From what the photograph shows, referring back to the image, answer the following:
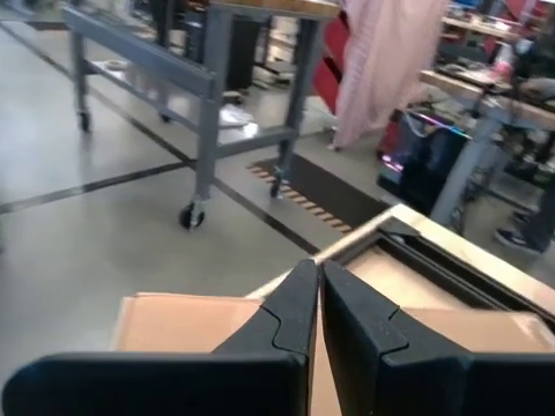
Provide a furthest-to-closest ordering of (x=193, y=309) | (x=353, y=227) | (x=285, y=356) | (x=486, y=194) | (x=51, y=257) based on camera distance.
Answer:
1. (x=486, y=194)
2. (x=353, y=227)
3. (x=51, y=257)
4. (x=193, y=309)
5. (x=285, y=356)

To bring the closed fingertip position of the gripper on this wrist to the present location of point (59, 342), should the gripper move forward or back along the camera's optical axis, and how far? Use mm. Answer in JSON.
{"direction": "forward", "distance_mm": 1058}

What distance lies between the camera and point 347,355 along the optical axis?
76 millimetres

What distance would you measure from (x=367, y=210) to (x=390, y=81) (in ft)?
4.43

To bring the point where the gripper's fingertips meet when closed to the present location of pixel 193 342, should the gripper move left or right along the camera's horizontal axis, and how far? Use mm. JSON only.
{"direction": "left", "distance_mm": 59}

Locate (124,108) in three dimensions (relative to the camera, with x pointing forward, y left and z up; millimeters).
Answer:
(2793, 1141, 744)

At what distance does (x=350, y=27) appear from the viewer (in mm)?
2539

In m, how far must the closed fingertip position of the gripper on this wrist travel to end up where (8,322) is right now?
1.43

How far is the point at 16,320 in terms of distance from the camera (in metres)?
1.20

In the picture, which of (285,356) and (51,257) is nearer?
(285,356)

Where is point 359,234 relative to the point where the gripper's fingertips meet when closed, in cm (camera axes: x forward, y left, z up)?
(51.2, -12.4, -2.3)

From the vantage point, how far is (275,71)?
4.07m

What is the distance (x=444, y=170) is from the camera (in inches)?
83.74

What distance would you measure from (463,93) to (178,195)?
1480 millimetres

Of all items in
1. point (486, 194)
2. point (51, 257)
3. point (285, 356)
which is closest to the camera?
point (285, 356)

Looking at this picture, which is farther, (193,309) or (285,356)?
(193,309)

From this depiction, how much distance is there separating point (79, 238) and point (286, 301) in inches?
67.22

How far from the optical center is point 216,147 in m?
1.59

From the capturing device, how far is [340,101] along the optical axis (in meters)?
2.80

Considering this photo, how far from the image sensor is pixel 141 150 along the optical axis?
2.31 metres

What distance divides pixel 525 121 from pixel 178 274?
1.61m

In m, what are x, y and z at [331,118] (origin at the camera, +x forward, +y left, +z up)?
(3.357, -0.481, 0.803)

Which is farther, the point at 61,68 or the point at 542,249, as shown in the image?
the point at 61,68

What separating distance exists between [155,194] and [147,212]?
16.1 centimetres

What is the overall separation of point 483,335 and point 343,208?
76.18 inches

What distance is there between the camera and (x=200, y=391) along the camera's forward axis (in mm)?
35

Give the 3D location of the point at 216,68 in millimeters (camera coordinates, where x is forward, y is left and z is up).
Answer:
(1389, 225, 516)
